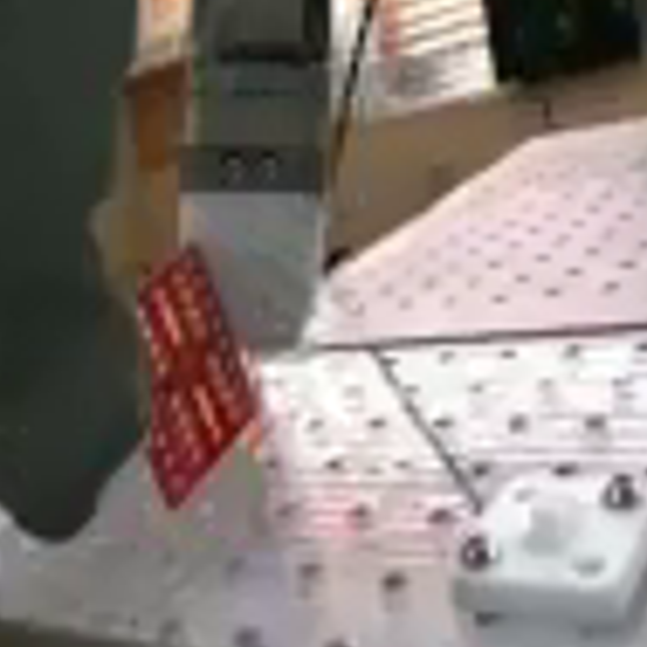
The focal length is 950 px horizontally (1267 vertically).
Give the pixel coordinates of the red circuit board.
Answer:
(203, 382)

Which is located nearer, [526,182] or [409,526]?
[409,526]

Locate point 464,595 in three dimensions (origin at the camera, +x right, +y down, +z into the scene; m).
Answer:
(0.031, 0.045, 0.211)

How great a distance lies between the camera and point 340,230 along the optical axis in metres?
3.055

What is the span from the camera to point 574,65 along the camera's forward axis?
7.955 ft

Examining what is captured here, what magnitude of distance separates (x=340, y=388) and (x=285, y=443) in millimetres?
41

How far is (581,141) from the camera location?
0.686 metres

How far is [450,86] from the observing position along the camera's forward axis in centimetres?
283.4

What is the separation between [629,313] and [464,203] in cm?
27.0

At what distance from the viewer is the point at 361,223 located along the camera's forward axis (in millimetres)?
3006

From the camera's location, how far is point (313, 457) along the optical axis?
0.308 m

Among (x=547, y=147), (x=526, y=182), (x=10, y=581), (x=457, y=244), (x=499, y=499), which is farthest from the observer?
(x=547, y=147)

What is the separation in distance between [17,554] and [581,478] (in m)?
0.178

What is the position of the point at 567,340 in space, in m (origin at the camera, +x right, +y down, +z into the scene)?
(0.089, 0.004, 0.340)

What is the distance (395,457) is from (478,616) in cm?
8.5

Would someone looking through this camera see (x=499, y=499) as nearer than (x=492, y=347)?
Yes

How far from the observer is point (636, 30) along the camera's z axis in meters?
2.319

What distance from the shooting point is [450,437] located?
11.56 inches

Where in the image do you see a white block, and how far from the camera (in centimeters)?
(554, 554), 20.5 centimeters
